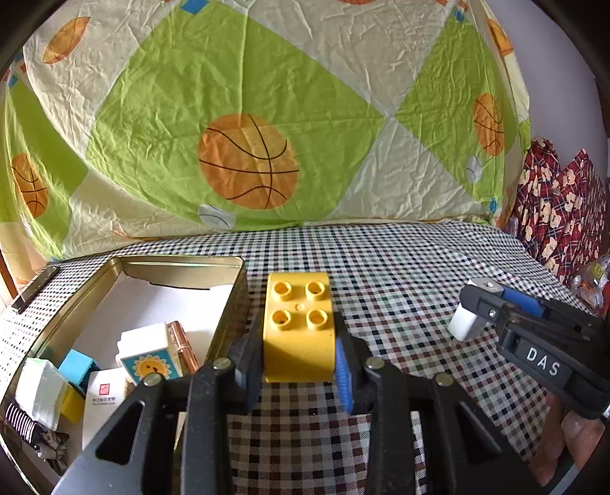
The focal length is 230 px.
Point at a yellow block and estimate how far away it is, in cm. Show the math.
Position in the image: (299, 323)
Endpoints: (263, 327), (334, 326)
Span in the image = sqrt((334 - 263)**2 + (327 - 326)**2) = 71 px
Actual span ~ 3.1 cm
Depth = focal length * actual span / span in the image = 230 * 3.1 / 71 = 10.0 cm
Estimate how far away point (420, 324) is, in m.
0.213
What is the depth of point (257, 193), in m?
0.356
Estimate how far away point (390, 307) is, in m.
0.239
